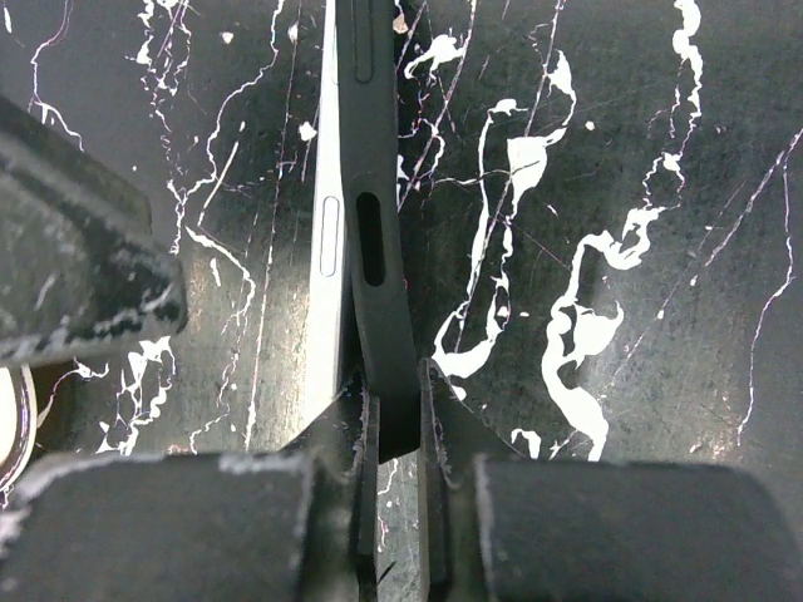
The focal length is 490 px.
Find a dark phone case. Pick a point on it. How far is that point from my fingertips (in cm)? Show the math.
Where the fingertips would meet: pixel (400, 370), depth ≈ 14.9 cm
Dark phone case: pixel (377, 251), depth ≈ 10.6 cm
Ahead = object depth − fingertip depth = 10.6 − 14.9 = -4.3 cm
Right of the fingertips ≈ -0.5 cm
Down from the fingertips ≈ -3.1 cm
Distance = √(ahead² + right² + down²) = √((-4.3)² + (-0.5)² + (-3.1)²) = 5.3 cm
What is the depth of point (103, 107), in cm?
19.7
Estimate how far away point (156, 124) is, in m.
0.193
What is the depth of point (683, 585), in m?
0.029
